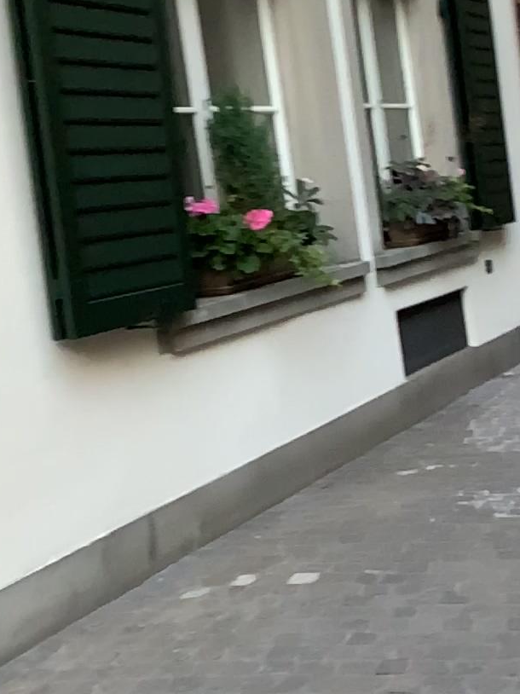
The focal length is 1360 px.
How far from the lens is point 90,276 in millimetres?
4551

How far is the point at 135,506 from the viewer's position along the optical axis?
479 cm

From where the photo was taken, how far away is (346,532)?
4.86 metres

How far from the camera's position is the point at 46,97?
4331 mm
